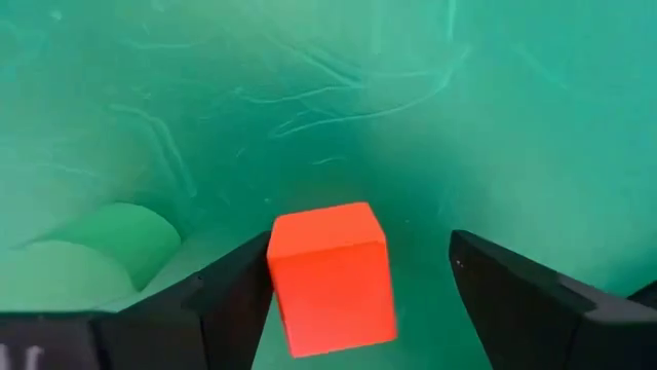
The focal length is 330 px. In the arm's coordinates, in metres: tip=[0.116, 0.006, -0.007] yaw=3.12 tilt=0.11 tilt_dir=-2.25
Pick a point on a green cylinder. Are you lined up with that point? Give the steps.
Green cylinder: pixel (92, 256)
Going straight down, the gripper lands at: (361, 242)
Gap right in the picture ~ -0.066 m
Gap up in the picture ~ 0.012 m, ignoring height (the point only appears below the landing spot because of the viewpoint)
Picture right, in the arm's axes = (cos(yaw), sin(yaw)) = (cos(3.12), sin(3.12)) = (-1.000, 0.022)
Picture up, in the arm's axes = (-sin(yaw), cos(yaw)) = (-0.022, -1.000)
Move = gap right * picture right + gap up * picture up = -0.066 * (-1.000, 0.022) + 0.012 * (-0.022, -1.000) = (0.066, -0.013) m
Target = tip + move = (0.116, 0.006) + (0.066, -0.013) = (0.182, -0.007) m
Length of the move = sqrt(0.066**2 + (-0.013)**2) = 0.067 m
Lined up (within 0.02 m)? 0.067 >= 0.02, so no
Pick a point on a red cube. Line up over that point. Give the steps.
Red cube: pixel (331, 275)
Going straight down, the gripper lands at: (361, 242)
Gap right in the picture ~ -0.012 m
Gap up in the picture ~ 0.003 m
Picture right, in the arm's axes = (cos(yaw), sin(yaw)) = (cos(3.12), sin(3.12)) = (-1.000, 0.022)
Picture up, in the arm's axes = (-sin(yaw), cos(yaw)) = (-0.022, -1.000)
Move = gap right * picture right + gap up * picture up = -0.012 * (-1.000, 0.022) + 0.003 * (-0.022, -1.000) = (0.012, -0.003) m
Target = tip + move = (0.116, 0.006) + (0.012, -0.003) = (0.128, 0.003) m
Length of the move = sqrt(0.012**2 + (-0.003)**2) = 0.012 m
Lined up before the move (within 0.02 m)? 0.012 < 0.02, so yes
